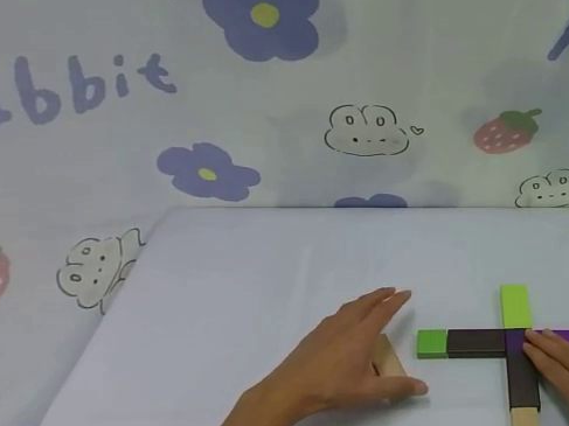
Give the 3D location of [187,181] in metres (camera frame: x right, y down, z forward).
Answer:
(-0.114, -0.046, 0.766)

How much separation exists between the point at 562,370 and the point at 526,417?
0.201ft

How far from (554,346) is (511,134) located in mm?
256

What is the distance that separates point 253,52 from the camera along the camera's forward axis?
0.550 metres

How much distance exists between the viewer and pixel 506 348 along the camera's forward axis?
0.524 meters

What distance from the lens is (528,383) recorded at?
1.615 feet

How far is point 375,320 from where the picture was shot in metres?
0.532

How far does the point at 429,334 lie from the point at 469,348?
45mm

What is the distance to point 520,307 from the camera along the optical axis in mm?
552

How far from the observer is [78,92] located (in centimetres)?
59.5

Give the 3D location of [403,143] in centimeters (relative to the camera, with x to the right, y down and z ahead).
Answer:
(12.9, -8.7, 61.1)

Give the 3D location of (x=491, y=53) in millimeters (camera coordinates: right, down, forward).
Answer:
(187, -167, 479)

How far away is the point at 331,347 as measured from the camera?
0.496m

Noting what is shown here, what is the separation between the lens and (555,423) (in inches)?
18.54

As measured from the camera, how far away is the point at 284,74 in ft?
1.862

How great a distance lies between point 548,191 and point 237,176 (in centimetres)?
39.2

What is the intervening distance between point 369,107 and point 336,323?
24.7cm
